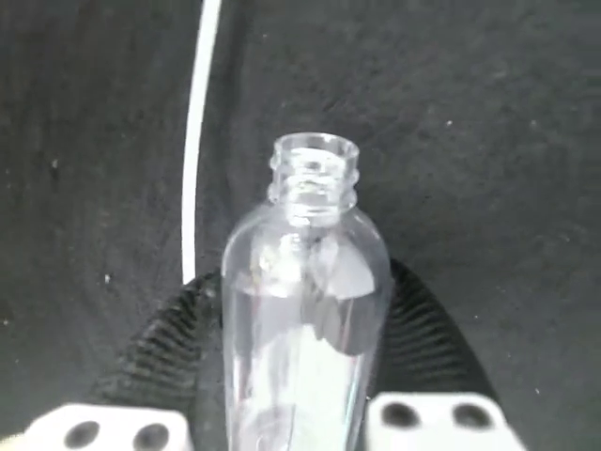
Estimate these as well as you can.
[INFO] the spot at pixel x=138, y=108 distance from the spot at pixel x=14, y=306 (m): 0.086
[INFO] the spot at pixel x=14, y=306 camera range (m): 0.144
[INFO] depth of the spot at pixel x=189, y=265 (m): 0.134
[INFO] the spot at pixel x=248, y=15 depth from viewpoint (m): 0.100
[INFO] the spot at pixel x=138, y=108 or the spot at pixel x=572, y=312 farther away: spot at pixel x=572, y=312
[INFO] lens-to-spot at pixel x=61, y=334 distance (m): 0.149
